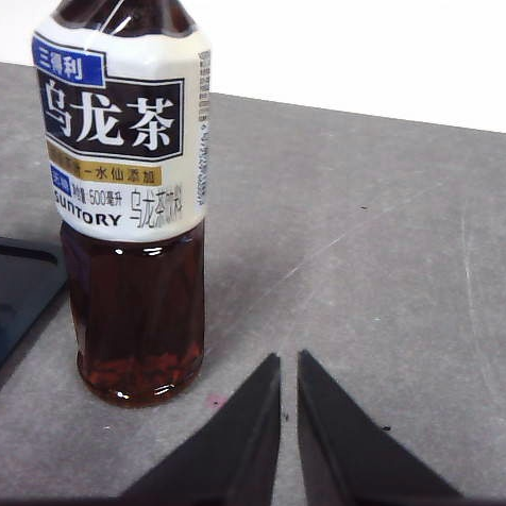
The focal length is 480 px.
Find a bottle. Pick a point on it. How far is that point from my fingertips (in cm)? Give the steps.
Where the fingertips would meet: pixel (290, 368), depth: about 12.3 cm
Bottle: pixel (123, 64), depth: about 15.1 cm
Ahead = object depth - fingertip depth = 15.1 - 12.3 = 2.8 cm
Right of the fingertips: about -5.2 cm
Down from the fingertips: about -8.9 cm
Total distance = sqrt(ahead^2 + right^2 + down^2) = sqrt(2.8^2 + (-5.2)^2 + (-8.9)^2) = 10.7 cm
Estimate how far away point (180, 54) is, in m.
0.159
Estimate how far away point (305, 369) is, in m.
0.108
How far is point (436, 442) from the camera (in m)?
0.246
